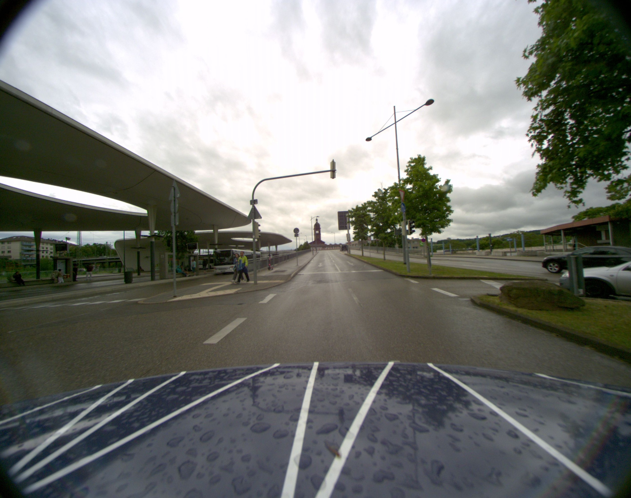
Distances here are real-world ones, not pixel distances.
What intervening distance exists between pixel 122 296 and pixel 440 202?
19551 mm

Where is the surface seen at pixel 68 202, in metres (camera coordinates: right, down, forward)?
(-22.61, -4.48, 20.18)

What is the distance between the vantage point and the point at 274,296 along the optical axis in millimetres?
8521

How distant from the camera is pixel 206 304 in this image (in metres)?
7.56

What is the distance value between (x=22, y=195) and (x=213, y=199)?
1338 cm

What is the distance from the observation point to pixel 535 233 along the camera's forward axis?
72626mm

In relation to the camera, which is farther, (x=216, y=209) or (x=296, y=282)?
(x=216, y=209)

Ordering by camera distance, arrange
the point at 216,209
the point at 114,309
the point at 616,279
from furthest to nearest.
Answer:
the point at 216,209 → the point at 114,309 → the point at 616,279

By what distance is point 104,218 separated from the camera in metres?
24.4

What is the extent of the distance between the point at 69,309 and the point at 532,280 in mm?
19803

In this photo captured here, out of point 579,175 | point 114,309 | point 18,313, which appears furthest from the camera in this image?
point 18,313

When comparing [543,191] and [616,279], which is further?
[616,279]

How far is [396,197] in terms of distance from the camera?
1443 cm

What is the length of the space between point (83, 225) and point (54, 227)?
154 inches

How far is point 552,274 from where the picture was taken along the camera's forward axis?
551 inches

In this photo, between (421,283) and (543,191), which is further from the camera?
(421,283)

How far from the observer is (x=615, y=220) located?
18.2 metres

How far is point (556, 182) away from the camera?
464cm

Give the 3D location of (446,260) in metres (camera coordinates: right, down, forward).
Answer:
(16.14, 1.13, 27.63)

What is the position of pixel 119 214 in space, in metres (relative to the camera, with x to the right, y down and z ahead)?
(-21.79, -4.03, 24.43)

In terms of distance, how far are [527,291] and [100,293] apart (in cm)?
1946

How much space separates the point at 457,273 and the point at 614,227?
882 inches

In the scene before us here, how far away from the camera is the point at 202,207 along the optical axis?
2179 cm
